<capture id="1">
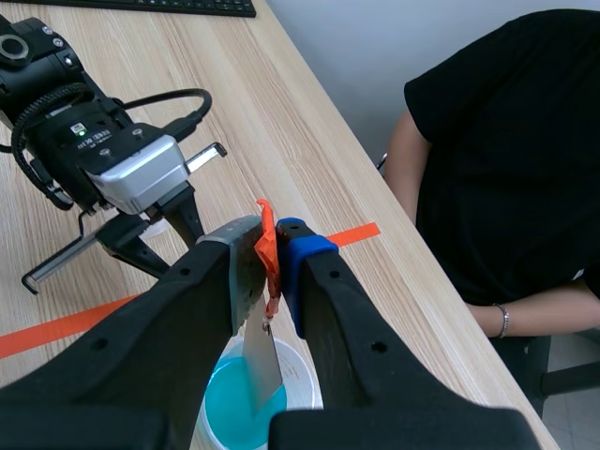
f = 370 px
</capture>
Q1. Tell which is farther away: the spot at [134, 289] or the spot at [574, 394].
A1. The spot at [574, 394] is the farther one.

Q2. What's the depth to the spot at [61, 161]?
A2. It's 0.232 m away.

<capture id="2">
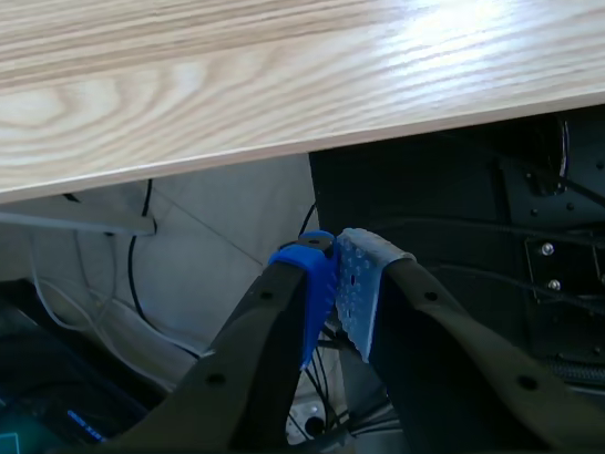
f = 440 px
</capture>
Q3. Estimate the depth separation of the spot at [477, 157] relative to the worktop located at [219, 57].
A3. Roughly 0.223 m farther from the camera.

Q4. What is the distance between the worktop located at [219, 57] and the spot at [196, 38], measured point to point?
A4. About 0.011 m.

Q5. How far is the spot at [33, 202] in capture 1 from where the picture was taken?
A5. 0.398 m, roughly.

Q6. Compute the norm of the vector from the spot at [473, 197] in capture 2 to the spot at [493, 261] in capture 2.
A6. It's about 0.058 m.

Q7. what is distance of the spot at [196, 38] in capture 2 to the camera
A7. Depth: 0.151 m.

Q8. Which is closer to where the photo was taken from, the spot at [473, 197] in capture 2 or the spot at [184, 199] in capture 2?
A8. That's the spot at [473, 197] in capture 2.

